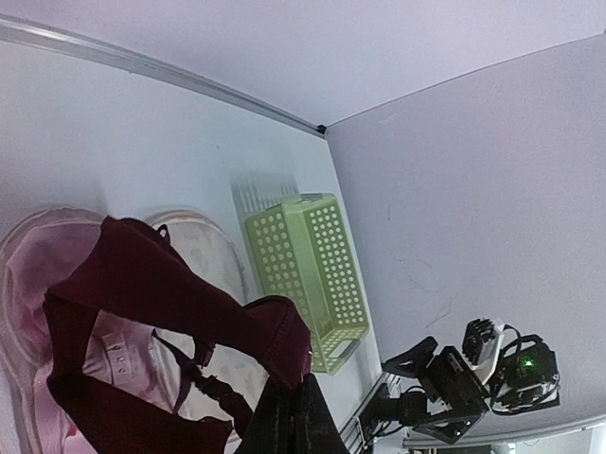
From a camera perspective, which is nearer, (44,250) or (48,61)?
(44,250)

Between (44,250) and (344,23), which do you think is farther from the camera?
(344,23)

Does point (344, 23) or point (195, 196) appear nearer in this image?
point (195, 196)

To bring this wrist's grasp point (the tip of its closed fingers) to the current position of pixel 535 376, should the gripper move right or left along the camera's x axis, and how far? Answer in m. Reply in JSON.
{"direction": "right", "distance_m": 0.298}

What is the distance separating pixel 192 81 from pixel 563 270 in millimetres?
954

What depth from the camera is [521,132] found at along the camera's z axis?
0.679 metres

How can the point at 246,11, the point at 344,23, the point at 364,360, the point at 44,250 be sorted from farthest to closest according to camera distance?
the point at 364,360
the point at 344,23
the point at 246,11
the point at 44,250

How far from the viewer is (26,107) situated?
0.248 m

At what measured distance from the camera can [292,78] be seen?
64.1 cm

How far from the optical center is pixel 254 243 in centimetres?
51.2

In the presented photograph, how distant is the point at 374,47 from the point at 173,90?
40.0 cm

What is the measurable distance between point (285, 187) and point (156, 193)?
12.26 inches

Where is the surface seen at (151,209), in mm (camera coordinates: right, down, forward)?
(-177, -15, 372)

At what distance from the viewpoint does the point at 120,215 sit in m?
0.333

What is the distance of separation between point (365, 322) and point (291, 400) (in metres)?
0.599

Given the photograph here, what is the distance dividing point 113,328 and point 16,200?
15.6 centimetres

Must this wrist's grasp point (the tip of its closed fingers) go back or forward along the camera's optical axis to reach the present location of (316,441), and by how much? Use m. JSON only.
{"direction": "back", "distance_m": 0.034}

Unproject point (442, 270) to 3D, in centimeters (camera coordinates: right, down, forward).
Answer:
(40.0, 13.3, 81.2)

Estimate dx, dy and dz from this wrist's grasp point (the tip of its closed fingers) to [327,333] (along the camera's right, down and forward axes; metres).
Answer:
(0.067, 0.179, 0.551)

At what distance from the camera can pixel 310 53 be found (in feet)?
1.843

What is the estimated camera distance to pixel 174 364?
31.2 centimetres

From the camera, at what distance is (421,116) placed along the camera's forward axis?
0.820 m

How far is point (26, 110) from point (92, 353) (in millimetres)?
259

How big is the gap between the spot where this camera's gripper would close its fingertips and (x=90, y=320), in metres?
0.204

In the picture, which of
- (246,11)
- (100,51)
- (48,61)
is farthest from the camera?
(246,11)

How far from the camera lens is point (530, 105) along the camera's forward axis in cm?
65.6

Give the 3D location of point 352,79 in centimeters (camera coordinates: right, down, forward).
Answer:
(13.4, -33.3, 70.0)
